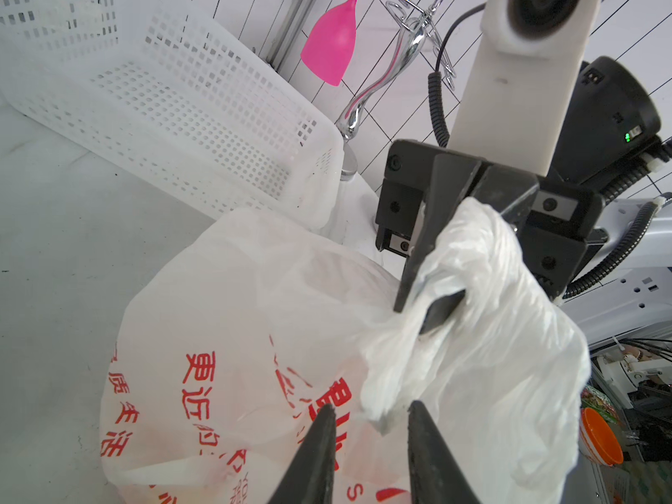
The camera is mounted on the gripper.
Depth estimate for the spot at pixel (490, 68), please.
0.133 m.

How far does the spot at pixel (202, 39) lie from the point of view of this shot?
0.425 m.

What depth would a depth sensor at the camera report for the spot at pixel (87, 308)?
0.250 m.

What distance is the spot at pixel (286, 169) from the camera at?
0.514 m.

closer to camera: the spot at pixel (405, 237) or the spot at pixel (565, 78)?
The spot at pixel (565, 78).

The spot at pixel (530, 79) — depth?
0.124 m.

